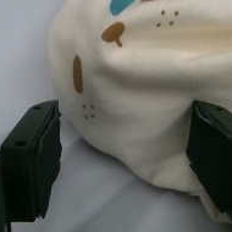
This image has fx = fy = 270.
**Question:** How far are the spot at (91, 107) and the cloth at (189, 49) from each other?
A. 89 mm
B. 19 mm
C. 9 mm
D. 41 mm
**Answer:** D.

**Question:** Give me the direct distance from the spot at (199, 194) to the spot at (155, 156).
A. 3 mm
B. 24 mm
C. 12 mm
D. 7 mm
**Answer:** B.

**Question:** how far away is the spot at (161, 94) from the spot at (89, 214)
A. 55 mm
B. 114 mm
C. 26 mm
D. 13 mm
**Answer:** A.

**Question:** Tell me the distance between the camera and the cloth at (189, 49).
A. 51 mm
B. 92 mm
C. 28 mm
D. 15 mm
**Answer:** B.

**Question:** How far into the scene is the spot at (155, 156), counting from the camera?
A. 404 mm
B. 201 mm
C. 50 mm
D. 101 mm
**Answer:** D.

**Question:** Length of the straight line joining the spot at (160, 210) and the spot at (228, 13)?
A. 79 mm
B. 49 mm
C. 128 mm
D. 207 mm
**Answer:** A.

